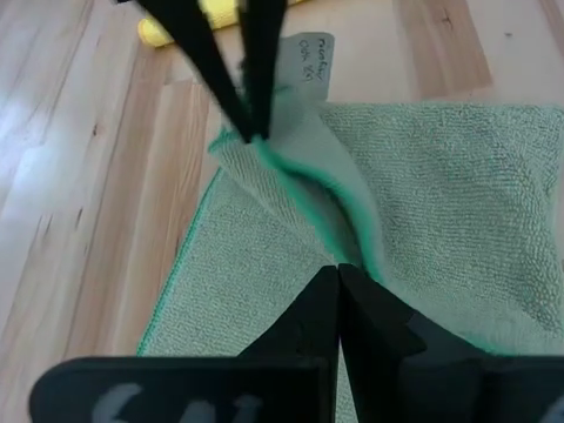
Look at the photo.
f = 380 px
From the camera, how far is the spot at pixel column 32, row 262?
The depth is 0.265 metres.
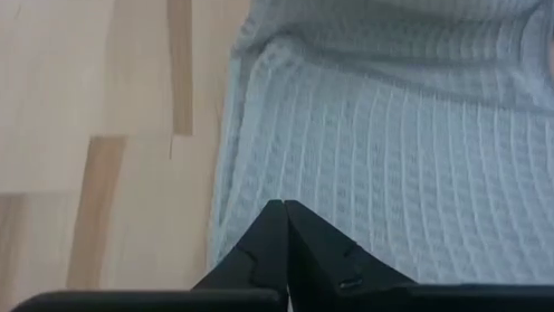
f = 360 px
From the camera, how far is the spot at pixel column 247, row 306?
The depth is 0.035 metres.
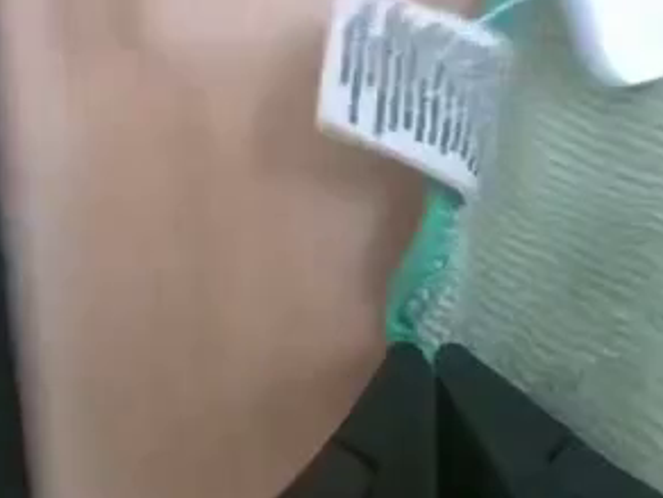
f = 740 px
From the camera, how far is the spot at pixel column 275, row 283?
The depth is 0.112 metres.
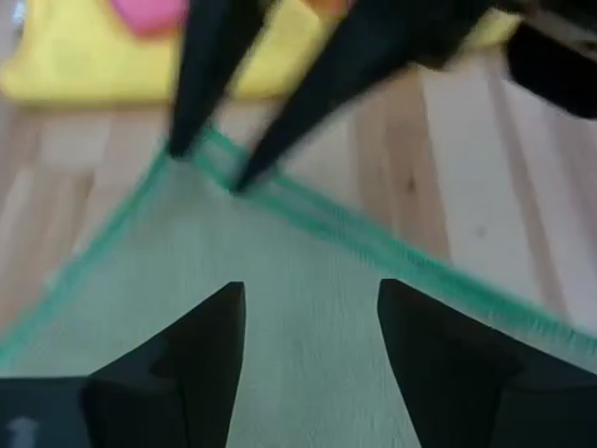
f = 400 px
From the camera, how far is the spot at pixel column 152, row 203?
The depth is 0.197 metres.
